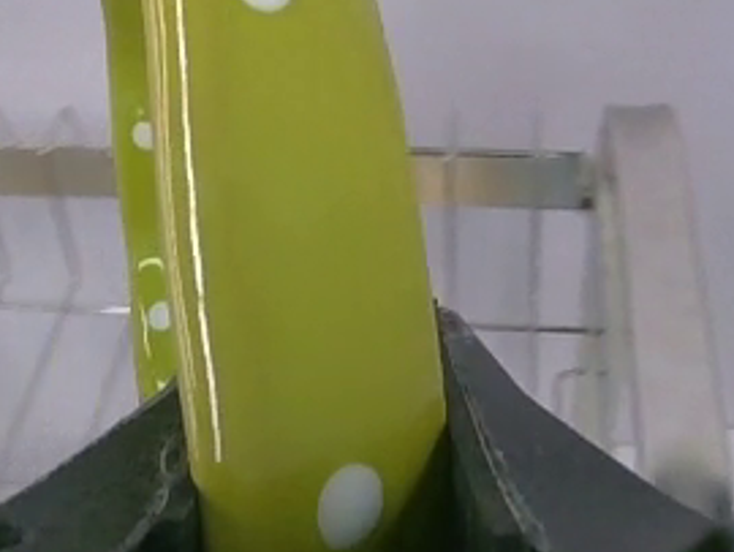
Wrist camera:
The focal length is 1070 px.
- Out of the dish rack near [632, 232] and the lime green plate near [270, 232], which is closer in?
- It's the lime green plate.
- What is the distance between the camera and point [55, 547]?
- That's 2.9 inches.
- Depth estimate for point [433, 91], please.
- It's roughly 18.7 inches from the lens.
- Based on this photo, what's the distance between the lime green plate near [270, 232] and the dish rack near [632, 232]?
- It comes to 8.3 inches.
